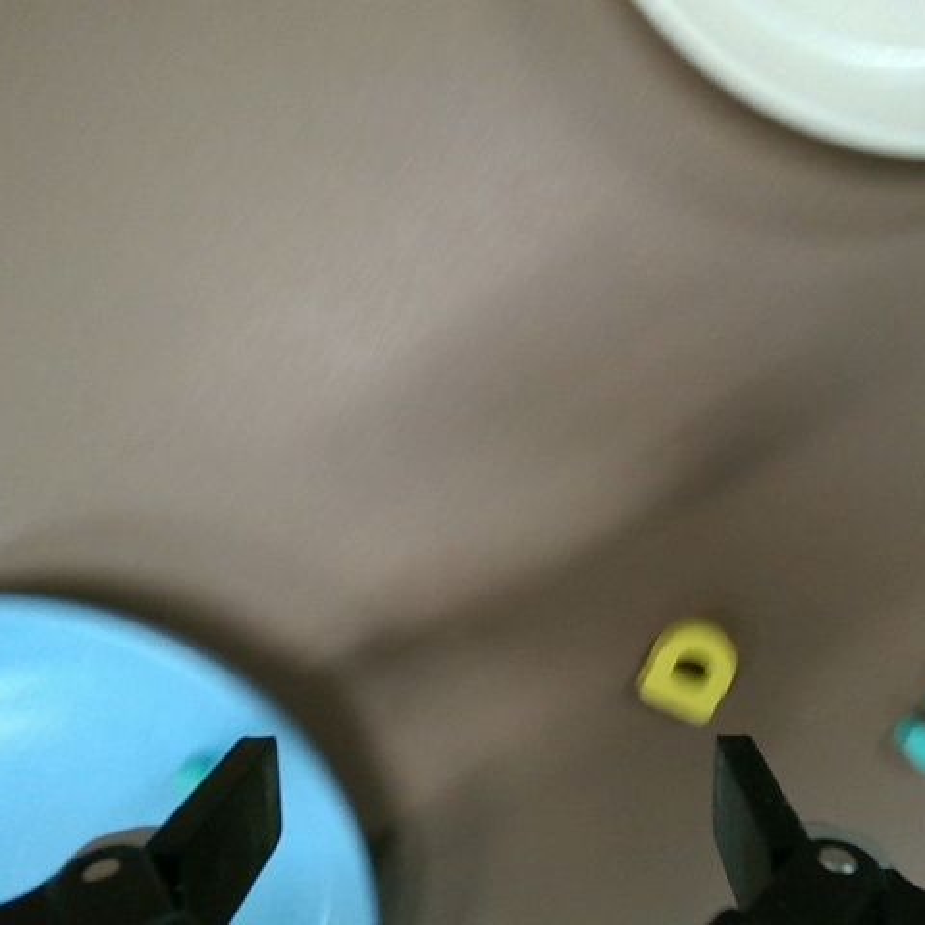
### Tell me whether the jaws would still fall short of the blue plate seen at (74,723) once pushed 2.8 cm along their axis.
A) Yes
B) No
A

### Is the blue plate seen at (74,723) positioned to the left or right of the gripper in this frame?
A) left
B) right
A

